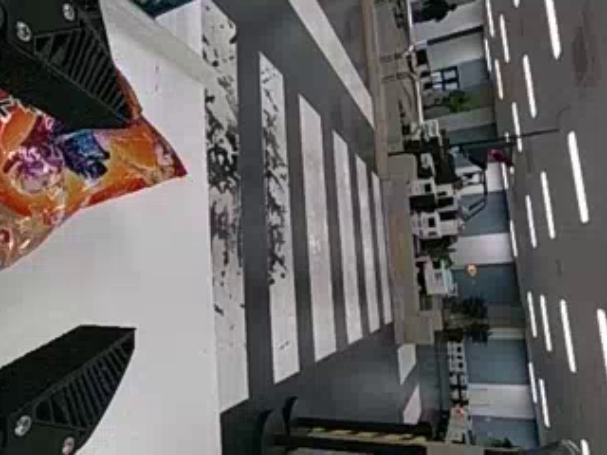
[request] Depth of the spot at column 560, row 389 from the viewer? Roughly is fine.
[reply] 8.5 m.
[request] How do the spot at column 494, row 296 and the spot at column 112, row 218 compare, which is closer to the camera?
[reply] The spot at column 112, row 218.
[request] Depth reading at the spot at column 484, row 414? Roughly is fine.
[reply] 13.0 m.
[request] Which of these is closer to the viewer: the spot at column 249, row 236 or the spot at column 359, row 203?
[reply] The spot at column 249, row 236.
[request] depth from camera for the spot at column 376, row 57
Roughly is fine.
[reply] 6.8 m.
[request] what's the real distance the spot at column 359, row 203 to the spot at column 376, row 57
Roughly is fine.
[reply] 3.0 m.
